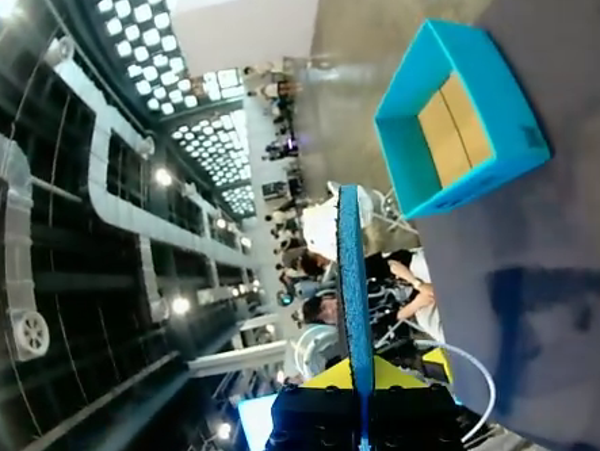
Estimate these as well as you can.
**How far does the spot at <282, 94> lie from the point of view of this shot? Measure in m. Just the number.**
6.93

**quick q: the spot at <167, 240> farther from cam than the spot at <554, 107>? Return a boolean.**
True

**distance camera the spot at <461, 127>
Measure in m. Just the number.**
0.55

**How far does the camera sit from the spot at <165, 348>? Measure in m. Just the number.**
5.80

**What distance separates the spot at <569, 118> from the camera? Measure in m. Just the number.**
0.26

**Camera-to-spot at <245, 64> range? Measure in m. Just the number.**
5.65

